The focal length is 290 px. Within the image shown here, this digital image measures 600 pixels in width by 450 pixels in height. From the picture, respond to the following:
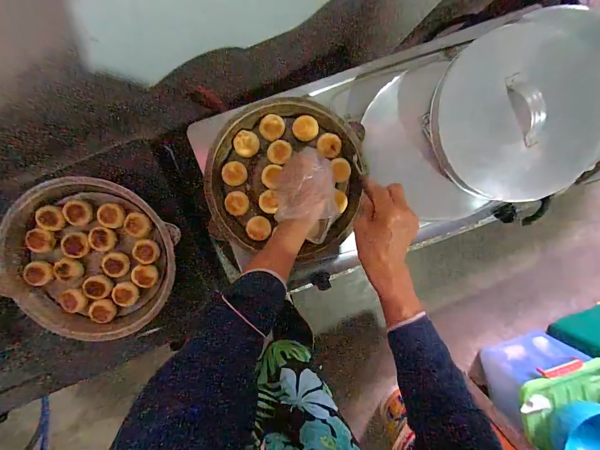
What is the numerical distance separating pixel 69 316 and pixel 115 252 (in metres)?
0.14

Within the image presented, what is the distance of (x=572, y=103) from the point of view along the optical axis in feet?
1.35

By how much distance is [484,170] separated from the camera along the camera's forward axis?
46.2 cm

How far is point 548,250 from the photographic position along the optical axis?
3.848ft

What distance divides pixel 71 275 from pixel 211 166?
291mm

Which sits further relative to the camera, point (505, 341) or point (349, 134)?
point (505, 341)

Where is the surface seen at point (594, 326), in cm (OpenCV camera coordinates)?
(120.4, 41.6, 118.5)

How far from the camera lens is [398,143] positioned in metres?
0.49

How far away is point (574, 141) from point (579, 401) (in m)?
1.03

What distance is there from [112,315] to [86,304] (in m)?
0.05

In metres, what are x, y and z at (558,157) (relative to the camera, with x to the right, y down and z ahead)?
(0.386, -0.100, 0.433)

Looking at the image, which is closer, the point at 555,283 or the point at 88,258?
the point at 88,258

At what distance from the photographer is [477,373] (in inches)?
47.29

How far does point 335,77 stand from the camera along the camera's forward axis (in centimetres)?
52.7

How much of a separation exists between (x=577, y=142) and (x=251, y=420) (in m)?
0.68

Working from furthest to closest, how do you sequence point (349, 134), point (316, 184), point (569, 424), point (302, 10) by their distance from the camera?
point (569, 424)
point (302, 10)
point (349, 134)
point (316, 184)

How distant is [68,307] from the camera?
0.48 m

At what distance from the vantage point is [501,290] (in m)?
1.22

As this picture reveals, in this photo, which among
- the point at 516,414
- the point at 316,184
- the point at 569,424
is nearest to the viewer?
the point at 316,184

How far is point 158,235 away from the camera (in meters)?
0.47

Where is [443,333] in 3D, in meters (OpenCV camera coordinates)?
(0.637, 0.482, 1.286)

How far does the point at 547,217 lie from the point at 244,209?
1241 mm

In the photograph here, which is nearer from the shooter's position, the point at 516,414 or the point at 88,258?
the point at 88,258
